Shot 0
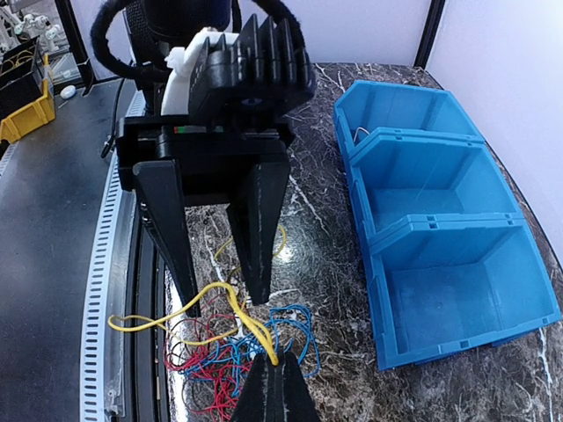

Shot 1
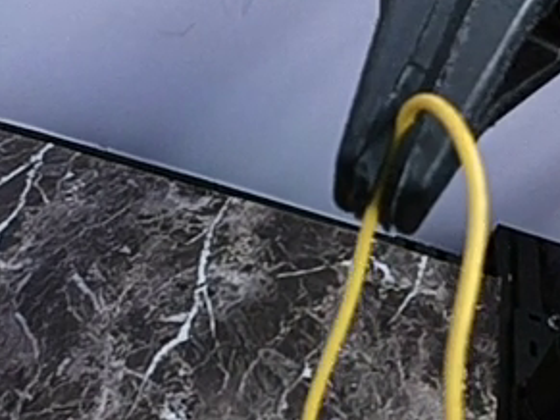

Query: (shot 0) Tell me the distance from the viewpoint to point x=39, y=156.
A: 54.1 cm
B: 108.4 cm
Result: A
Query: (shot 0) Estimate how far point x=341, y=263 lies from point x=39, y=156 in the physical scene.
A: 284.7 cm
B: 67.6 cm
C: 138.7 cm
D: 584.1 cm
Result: B
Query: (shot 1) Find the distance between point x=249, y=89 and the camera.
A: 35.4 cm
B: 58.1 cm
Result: B
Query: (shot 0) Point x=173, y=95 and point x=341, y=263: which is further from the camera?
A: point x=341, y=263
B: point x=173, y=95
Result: A
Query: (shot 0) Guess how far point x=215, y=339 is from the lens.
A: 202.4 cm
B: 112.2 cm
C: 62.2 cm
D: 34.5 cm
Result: D
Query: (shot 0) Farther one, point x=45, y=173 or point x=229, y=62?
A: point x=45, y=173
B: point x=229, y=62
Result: A
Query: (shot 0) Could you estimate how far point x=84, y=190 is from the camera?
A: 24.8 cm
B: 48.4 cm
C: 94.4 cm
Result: B
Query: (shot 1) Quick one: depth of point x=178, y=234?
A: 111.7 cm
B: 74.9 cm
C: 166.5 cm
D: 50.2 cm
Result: D
